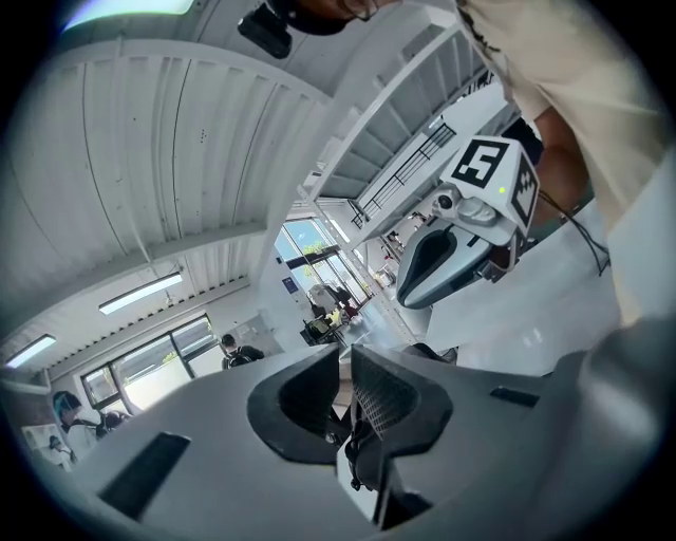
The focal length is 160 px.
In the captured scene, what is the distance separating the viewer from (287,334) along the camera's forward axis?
131.90 inches

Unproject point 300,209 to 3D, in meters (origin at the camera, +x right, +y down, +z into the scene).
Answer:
(-1.624, -2.393, 6.047)

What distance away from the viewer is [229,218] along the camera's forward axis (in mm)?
1863

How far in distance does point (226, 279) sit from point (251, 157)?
2758mm

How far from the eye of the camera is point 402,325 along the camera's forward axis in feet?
2.882

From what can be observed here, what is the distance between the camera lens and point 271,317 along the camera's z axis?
11.191 feet

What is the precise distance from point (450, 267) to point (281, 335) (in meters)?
3.731

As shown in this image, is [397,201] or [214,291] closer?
[397,201]

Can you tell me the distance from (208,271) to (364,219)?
9.473 ft

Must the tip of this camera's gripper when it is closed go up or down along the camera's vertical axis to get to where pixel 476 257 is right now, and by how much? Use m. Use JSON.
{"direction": "up", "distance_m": 0.065}

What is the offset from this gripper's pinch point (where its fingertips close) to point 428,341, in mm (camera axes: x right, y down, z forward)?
(542, 404, 773)

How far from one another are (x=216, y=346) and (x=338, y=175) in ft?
13.026

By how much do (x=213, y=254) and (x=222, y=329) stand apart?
162.0 cm

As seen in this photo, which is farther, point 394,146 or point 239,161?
point 239,161

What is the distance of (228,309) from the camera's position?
3017 mm

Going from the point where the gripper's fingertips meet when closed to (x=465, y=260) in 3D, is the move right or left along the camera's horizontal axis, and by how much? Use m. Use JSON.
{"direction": "right", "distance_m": 0.109}

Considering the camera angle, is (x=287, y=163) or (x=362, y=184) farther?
(x=287, y=163)

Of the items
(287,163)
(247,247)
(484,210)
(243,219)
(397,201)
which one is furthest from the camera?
(247,247)

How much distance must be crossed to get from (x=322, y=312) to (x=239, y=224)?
3.031 meters

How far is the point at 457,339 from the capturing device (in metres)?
0.709

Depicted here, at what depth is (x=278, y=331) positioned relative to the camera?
129.21 inches

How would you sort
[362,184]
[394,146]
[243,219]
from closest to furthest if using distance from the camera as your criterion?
1. [394,146]
2. [362,184]
3. [243,219]

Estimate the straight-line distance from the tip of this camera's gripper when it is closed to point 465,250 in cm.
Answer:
13.4

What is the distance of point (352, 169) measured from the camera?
3.249 ft

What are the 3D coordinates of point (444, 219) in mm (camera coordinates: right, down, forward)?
(120, -59, 163)

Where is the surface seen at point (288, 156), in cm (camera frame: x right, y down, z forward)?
(-61.4, -132.6, 159.8)

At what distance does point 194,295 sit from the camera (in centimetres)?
265.6
